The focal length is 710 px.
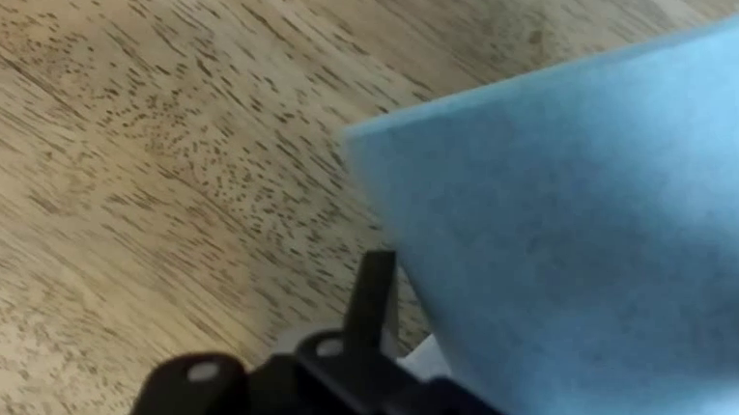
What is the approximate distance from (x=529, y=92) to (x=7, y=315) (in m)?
0.192

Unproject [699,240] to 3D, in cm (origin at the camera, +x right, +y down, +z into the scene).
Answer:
(6.1, 0.6, 12.4)

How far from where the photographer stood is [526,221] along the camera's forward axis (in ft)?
0.421

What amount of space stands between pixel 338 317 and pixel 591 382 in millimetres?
94

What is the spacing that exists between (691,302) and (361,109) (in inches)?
4.47

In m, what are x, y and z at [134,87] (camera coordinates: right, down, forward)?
(-0.071, -0.037, 0.226)

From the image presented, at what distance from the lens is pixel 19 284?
0.781 feet

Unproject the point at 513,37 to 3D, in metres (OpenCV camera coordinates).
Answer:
(0.041, -0.049, 0.198)

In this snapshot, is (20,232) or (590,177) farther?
(20,232)

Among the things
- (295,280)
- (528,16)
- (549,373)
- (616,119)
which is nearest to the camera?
(616,119)

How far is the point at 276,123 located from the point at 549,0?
88mm

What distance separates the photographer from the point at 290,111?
8.48 inches

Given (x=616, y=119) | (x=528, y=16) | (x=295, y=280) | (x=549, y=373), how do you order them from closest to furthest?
(x=616, y=119) < (x=549, y=373) < (x=528, y=16) < (x=295, y=280)

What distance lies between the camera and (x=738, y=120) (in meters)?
0.118

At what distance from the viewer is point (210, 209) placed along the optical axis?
0.731 feet

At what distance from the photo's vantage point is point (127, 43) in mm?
226

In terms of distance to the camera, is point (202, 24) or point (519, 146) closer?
point (519, 146)

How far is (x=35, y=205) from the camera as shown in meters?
0.235

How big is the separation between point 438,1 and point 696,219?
109 millimetres

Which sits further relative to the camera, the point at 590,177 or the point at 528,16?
the point at 528,16

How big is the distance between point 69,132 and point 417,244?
0.141m

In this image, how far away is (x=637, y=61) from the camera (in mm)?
114

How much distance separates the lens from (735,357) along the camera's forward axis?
5.21 inches
